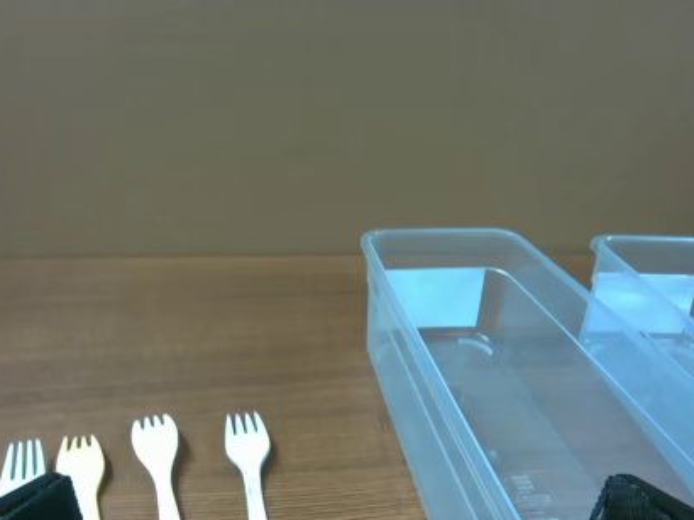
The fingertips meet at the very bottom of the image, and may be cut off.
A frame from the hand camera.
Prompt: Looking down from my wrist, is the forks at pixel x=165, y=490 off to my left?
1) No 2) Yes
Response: 2

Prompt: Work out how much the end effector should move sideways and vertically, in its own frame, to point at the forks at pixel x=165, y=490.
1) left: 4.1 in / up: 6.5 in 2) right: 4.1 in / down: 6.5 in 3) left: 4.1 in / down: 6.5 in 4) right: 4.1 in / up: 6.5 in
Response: 3

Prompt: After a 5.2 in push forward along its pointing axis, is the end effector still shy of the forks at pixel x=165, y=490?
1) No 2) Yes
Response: 2

